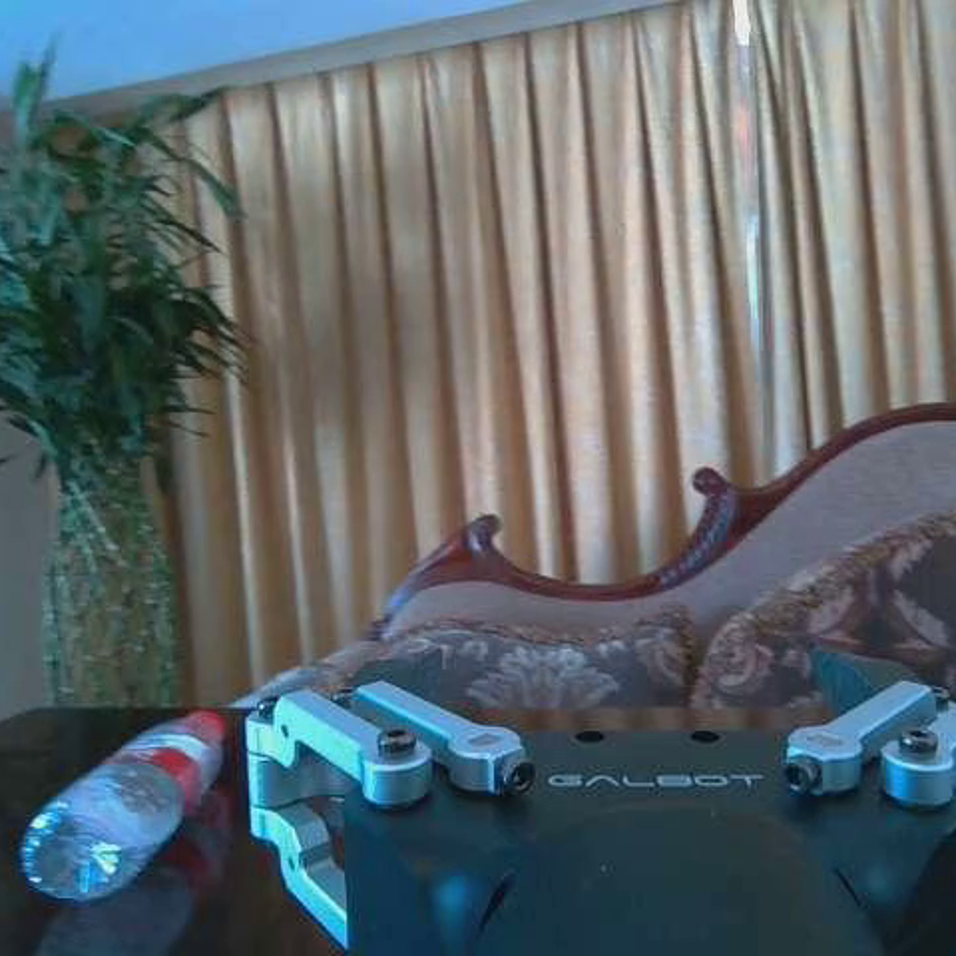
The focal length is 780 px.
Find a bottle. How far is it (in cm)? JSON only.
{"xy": [124, 803], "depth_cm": 44.1}
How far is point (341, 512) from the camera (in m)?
2.64
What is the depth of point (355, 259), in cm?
256.3
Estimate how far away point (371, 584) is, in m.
2.64
